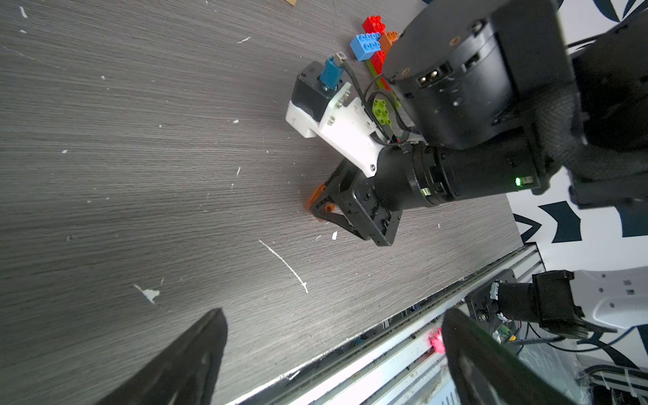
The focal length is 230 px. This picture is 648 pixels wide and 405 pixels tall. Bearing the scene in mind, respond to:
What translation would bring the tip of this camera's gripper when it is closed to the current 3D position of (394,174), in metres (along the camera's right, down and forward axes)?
(0.052, -0.066, 0.088)

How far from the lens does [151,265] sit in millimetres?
191

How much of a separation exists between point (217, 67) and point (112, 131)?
129mm

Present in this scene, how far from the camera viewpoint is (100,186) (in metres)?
0.187

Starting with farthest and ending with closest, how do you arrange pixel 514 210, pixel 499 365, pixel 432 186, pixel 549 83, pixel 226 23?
pixel 514 210 > pixel 226 23 > pixel 432 186 > pixel 549 83 > pixel 499 365

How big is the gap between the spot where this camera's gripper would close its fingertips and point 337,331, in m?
0.198

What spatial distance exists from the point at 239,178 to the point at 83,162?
0.398 ft

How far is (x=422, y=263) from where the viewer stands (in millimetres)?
376

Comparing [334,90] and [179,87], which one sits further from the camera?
[179,87]

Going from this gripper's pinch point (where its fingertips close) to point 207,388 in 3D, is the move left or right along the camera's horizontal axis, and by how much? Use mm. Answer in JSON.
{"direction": "left", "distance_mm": 44}

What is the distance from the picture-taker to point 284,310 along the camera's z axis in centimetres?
24.0

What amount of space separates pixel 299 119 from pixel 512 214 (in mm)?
695

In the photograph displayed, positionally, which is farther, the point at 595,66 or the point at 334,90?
the point at 334,90

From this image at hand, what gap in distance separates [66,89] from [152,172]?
89mm

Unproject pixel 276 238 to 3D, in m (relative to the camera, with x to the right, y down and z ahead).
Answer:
(-0.060, 0.046, 0.256)

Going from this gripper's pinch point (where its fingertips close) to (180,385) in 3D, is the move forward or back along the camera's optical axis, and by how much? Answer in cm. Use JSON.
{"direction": "back", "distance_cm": 2.3}

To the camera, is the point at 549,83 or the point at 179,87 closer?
the point at 549,83

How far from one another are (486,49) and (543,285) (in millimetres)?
454

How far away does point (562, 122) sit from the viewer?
0.109m

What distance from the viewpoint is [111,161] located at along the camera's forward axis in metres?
0.195

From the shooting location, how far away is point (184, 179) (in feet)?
0.725

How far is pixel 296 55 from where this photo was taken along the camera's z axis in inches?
13.63

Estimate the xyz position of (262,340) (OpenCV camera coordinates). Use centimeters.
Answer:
(-6.6, 13.4, 22.2)

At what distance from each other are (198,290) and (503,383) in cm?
22.2

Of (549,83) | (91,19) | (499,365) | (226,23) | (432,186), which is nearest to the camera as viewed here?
(499,365)

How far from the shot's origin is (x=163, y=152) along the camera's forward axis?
0.218 metres

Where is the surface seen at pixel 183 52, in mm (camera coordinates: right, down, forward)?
(-165, -149, 254)
